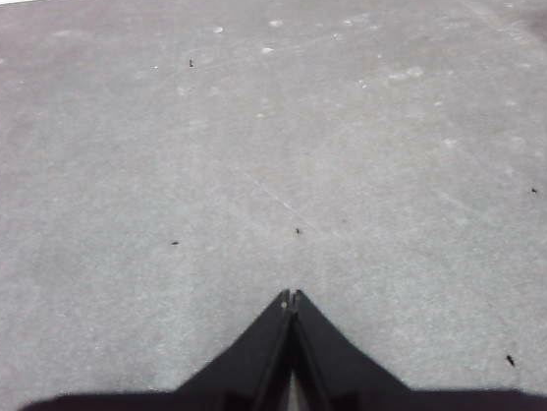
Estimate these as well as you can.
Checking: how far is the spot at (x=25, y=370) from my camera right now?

In camera coordinates, the spot at (x=25, y=370) has a depth of 20.6 centimeters.

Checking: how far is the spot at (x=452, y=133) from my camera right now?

In camera coordinates, the spot at (x=452, y=133) has a depth of 31.9 centimeters.

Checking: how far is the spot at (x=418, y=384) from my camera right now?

In camera coordinates, the spot at (x=418, y=384) has a depth of 18.3 centimeters.

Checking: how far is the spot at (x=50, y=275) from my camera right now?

In camera coordinates, the spot at (x=50, y=275) has a depth of 24.9 centimeters.

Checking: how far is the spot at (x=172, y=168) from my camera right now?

In camera coordinates, the spot at (x=172, y=168) has a depth of 31.5 centimeters.

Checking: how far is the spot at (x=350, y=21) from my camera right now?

In camera coordinates, the spot at (x=350, y=21) has a depth of 49.4 centimeters.

